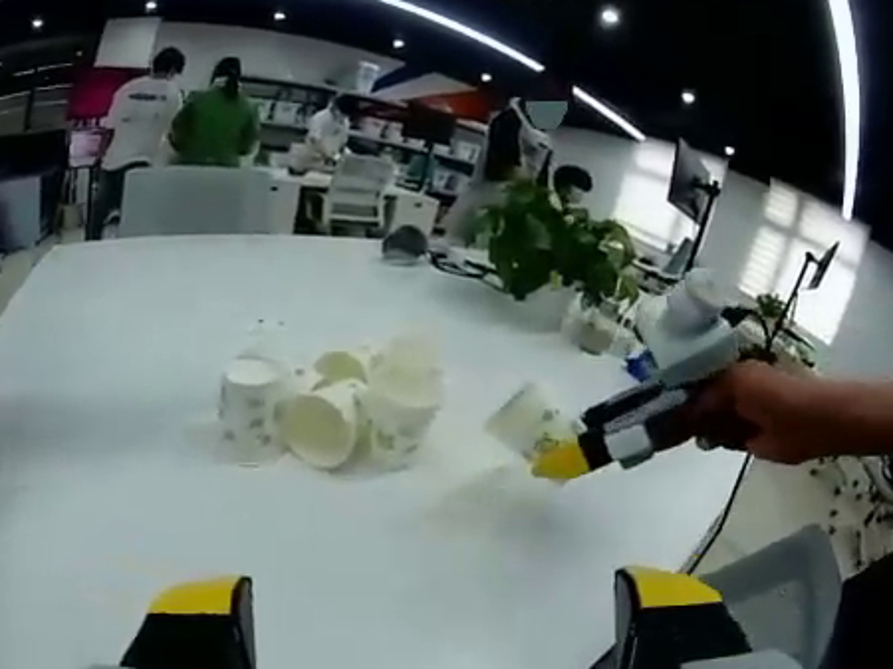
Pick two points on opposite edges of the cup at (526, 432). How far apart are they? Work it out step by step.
Real span ≈ 5.5 cm
Edge pixels: (510, 450), (556, 403)
Span in pixels = sqrt((556 - 510)^2 + (450 - 403)^2) = 66 px
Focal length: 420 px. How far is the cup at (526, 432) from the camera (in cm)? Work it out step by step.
Depth = focal length * real span / span in pixels = 420 * 5.5 / 66 = 35.0 cm
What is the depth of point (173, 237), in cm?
92.8
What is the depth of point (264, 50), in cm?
308.2
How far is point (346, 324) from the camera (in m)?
0.686
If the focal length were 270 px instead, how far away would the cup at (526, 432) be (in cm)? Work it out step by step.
Depth = focal length * real span / span in pixels = 270 * 5.5 / 66 = 22.5 cm
